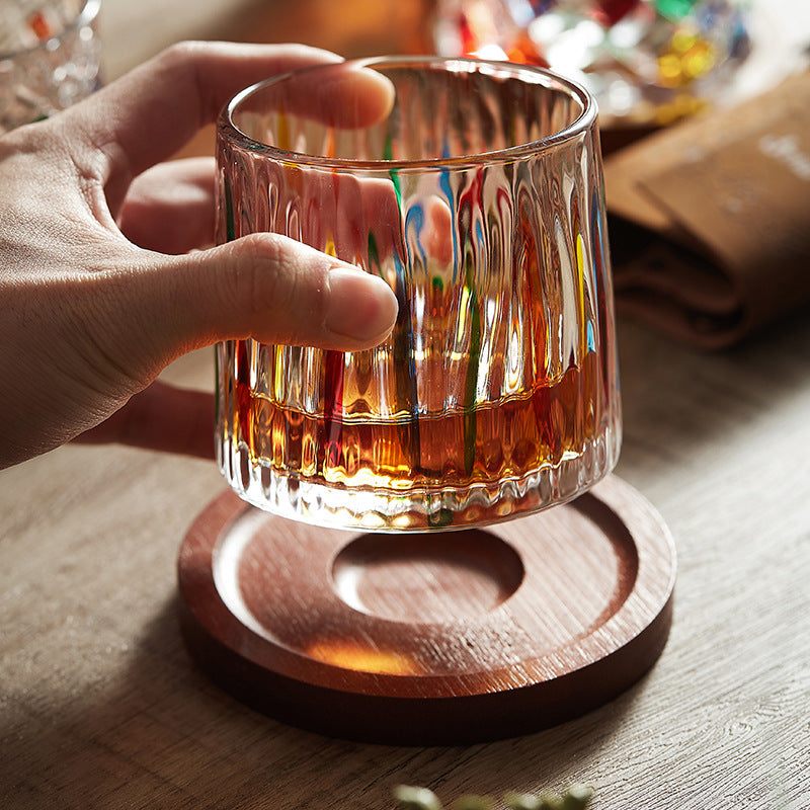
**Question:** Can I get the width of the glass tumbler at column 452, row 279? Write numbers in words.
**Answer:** Eight centimetres.

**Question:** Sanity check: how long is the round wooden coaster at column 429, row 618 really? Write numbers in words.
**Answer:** Eleven centimetres.

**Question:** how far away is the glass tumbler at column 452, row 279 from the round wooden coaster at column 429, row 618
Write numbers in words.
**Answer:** Nine centimetres.

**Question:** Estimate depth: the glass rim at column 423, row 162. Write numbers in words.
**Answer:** Thirty-two centimetres.

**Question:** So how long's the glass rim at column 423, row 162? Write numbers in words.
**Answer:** Seven centimetres.

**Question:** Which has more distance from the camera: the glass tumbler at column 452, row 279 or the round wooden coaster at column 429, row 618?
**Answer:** The round wooden coaster.

